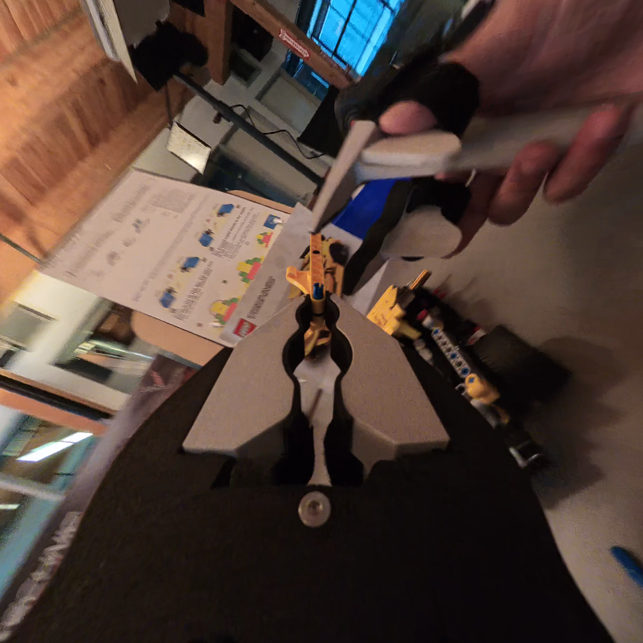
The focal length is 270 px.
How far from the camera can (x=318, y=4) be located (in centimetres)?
450.2

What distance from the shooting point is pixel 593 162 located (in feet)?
0.420

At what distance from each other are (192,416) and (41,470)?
4.966m

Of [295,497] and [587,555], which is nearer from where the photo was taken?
[295,497]

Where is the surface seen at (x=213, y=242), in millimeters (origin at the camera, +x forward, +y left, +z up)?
(501, 200, 147)

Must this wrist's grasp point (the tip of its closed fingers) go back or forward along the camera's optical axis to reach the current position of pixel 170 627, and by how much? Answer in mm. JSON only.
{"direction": "back", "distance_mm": 115}

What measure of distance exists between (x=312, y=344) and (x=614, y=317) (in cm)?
32.1

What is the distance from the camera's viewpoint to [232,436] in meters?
0.066

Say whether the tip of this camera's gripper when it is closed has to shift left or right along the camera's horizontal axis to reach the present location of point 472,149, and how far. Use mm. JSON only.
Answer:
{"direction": "right", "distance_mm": 83}

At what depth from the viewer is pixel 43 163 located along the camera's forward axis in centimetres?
293.7

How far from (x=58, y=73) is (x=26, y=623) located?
12.695ft

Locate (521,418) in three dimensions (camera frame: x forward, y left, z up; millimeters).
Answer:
(166, -123, -60)

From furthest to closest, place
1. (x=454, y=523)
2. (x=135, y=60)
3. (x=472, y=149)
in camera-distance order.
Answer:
(x=135, y=60) > (x=472, y=149) > (x=454, y=523)

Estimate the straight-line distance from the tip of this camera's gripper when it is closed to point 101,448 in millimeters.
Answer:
395

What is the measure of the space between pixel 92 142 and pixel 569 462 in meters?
4.968

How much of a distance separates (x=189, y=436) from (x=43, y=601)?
1.21 inches

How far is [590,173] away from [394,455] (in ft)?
0.557

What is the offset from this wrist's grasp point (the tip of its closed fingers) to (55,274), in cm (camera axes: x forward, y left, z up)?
(33.3, 47.9, 7.1)

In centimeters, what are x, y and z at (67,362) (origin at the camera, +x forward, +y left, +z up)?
(325.1, 306.5, -49.0)

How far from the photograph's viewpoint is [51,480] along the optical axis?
10.844 ft

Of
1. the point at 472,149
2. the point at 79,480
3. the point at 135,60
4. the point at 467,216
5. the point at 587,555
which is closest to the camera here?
the point at 587,555

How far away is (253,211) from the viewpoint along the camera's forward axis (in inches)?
20.77

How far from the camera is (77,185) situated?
332.4 cm

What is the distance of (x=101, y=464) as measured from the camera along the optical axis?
1.142ft

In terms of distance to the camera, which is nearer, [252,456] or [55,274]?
[252,456]

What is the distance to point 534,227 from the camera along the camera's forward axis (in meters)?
0.229

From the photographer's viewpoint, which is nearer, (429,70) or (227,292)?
(429,70)
